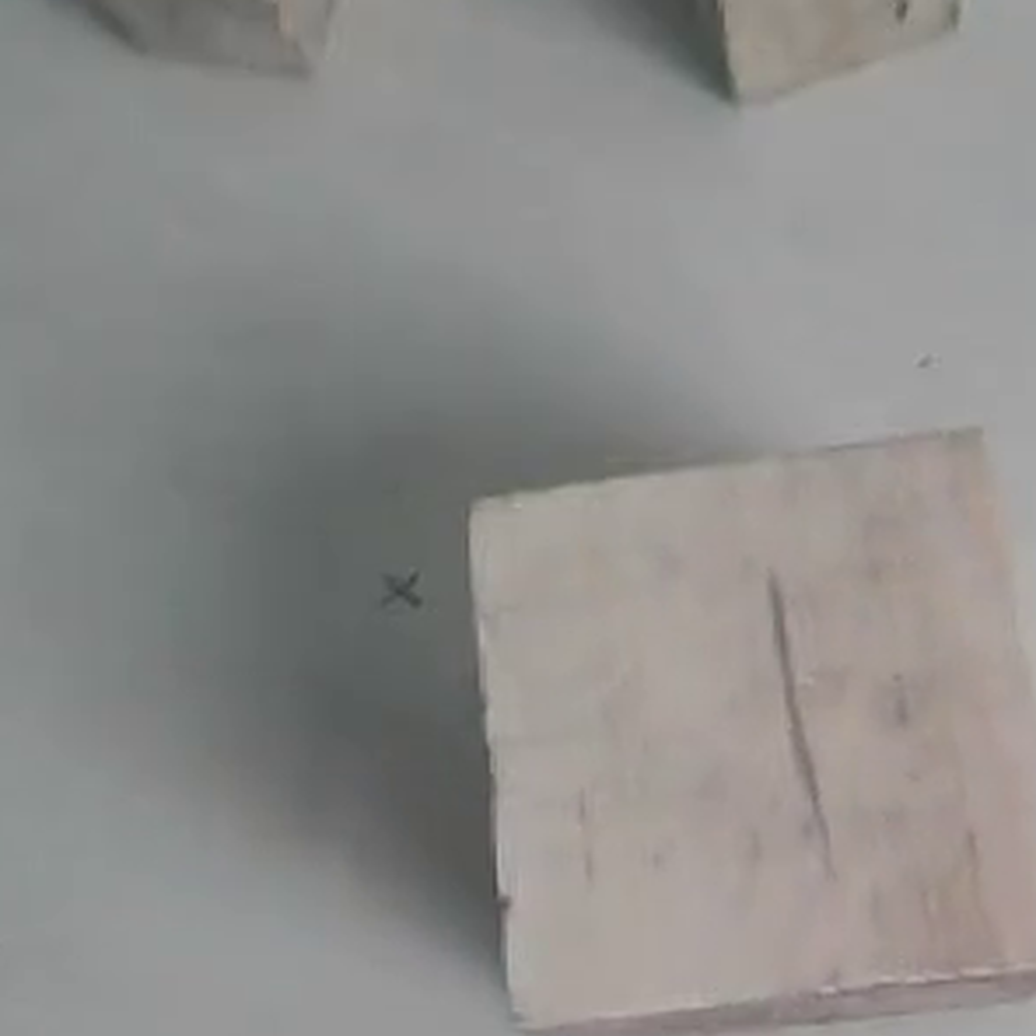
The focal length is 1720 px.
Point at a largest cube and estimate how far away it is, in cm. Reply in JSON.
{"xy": [771, 726], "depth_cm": 24.1}
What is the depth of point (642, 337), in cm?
34.3
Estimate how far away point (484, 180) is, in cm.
35.4
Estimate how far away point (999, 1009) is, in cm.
31.0
